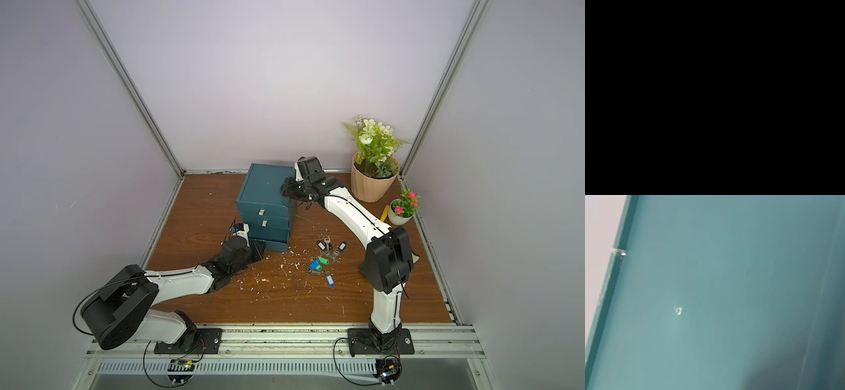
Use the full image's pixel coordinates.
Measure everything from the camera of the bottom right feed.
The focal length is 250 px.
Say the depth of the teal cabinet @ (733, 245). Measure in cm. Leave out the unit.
11.5
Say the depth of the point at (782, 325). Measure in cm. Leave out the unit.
8.9
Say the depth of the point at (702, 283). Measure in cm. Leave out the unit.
12.8
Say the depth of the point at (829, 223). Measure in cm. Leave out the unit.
7.9
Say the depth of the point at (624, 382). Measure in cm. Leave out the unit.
16.9
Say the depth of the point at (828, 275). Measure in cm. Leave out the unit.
7.0
